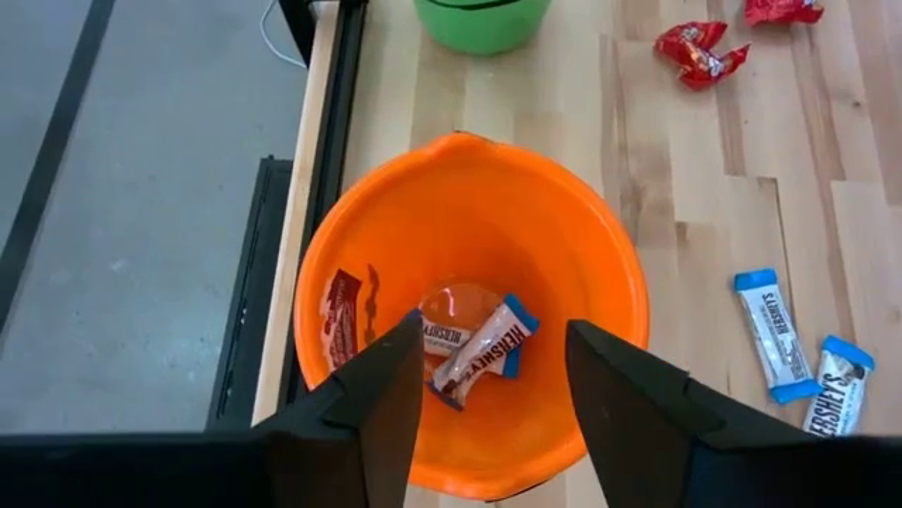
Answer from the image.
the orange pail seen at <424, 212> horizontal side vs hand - Left
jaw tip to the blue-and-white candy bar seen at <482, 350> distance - 0.20 m
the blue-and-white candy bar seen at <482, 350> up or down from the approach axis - Down
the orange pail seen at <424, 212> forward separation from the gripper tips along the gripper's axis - 0.17 m
